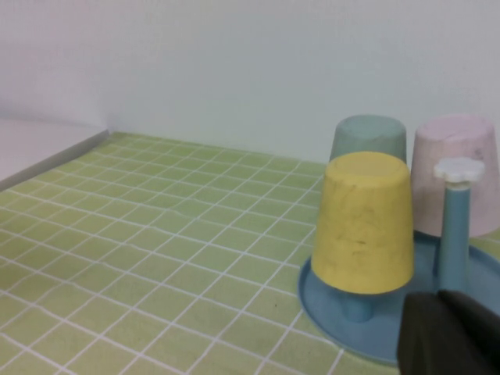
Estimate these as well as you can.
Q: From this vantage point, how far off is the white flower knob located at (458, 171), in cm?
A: Roughly 31.0 centimetres.
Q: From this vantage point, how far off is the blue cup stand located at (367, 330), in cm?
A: Roughly 38.3 centimetres.
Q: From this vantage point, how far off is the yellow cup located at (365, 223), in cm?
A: Roughly 32.5 centimetres.
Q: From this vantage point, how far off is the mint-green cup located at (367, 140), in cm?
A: Roughly 37.8 centimetres.
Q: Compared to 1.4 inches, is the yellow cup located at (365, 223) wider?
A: Yep.
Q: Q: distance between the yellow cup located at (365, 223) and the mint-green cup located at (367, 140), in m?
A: Roughly 0.084 metres.
